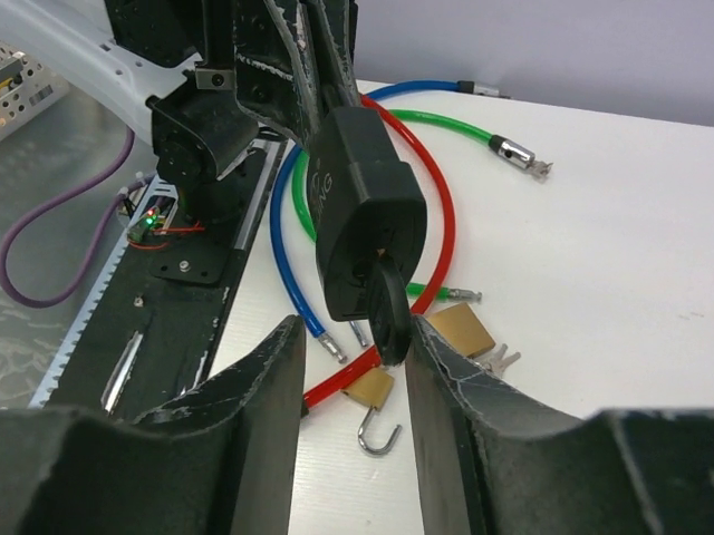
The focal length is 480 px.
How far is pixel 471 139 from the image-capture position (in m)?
0.621

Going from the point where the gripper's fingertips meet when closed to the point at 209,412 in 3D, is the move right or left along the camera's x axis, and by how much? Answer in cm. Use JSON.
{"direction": "left", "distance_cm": 2.2}

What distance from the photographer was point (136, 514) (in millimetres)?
43

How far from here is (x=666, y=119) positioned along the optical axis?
0.710 m

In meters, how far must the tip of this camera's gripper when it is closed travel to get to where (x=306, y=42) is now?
0.113

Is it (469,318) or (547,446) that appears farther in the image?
(469,318)

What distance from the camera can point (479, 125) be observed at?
64.0 cm

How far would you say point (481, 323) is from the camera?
442 mm

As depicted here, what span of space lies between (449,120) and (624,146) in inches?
9.26

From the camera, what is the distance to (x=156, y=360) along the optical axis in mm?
420

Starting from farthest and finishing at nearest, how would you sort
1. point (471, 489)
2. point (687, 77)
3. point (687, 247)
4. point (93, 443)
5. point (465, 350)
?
1. point (687, 77)
2. point (687, 247)
3. point (465, 350)
4. point (471, 489)
5. point (93, 443)

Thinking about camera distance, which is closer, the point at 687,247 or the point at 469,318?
the point at 469,318

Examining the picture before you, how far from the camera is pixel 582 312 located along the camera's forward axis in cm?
47.5

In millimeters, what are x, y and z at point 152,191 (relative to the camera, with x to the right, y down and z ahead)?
(-227, -85, 534)

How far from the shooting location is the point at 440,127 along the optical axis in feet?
2.081

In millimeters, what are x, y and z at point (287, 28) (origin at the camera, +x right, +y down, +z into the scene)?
(-27, -93, 188)

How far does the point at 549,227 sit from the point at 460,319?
7.08 inches

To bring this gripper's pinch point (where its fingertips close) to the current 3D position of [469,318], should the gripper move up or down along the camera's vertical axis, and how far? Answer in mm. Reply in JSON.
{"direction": "down", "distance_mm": 30}

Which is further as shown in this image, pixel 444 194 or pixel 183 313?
pixel 444 194

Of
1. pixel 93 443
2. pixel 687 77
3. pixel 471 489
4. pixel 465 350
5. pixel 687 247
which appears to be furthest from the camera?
pixel 687 77

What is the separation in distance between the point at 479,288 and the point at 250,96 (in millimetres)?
324

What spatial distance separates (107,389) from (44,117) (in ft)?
1.301

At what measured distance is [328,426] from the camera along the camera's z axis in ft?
1.298

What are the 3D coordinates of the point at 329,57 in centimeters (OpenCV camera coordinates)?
(-1.1, -8.2, 18.8)

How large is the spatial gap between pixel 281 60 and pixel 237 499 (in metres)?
0.196

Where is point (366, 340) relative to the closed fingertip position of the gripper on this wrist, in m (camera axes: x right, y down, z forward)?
(0.009, 0.049, 0.291)

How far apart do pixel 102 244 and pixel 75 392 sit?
16.1 cm
